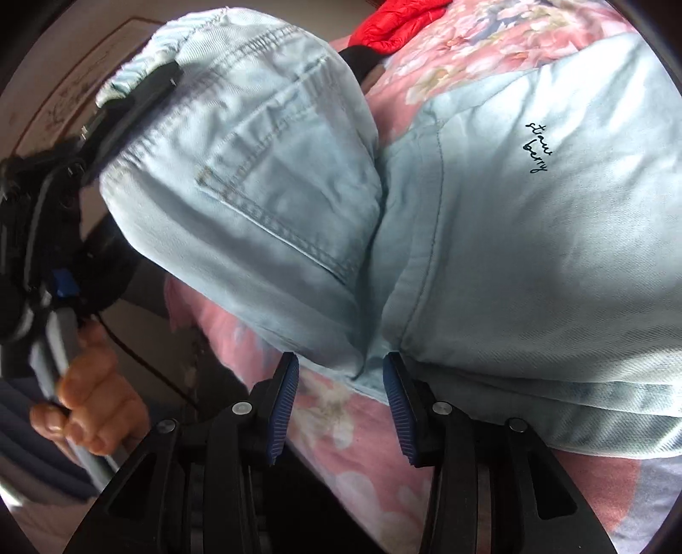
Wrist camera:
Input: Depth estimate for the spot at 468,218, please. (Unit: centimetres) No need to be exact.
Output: 11 centimetres, roughly.
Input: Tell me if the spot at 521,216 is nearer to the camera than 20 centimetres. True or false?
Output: true
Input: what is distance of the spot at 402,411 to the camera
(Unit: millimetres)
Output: Maybe 80 millimetres.
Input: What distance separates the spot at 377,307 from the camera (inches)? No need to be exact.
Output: It's 6 inches away.
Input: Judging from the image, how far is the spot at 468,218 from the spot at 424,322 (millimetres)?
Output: 54 millimetres or so.
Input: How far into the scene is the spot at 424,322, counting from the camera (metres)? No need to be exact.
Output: Somewhere near 0.11 metres.
